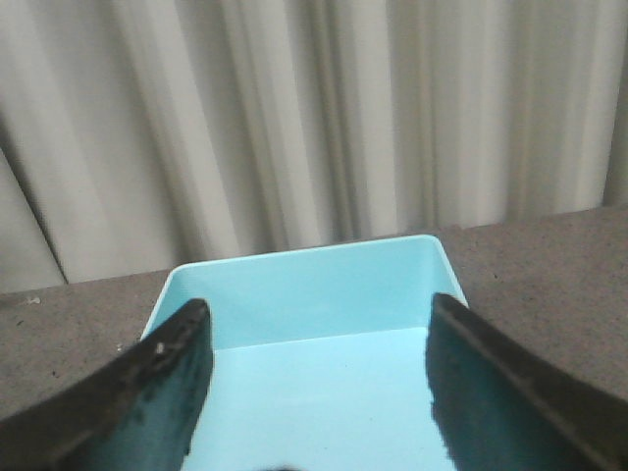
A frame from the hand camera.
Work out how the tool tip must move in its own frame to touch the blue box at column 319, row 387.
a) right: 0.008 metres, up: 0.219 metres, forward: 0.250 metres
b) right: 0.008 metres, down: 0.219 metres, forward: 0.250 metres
b
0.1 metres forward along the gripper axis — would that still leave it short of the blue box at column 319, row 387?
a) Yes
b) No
a
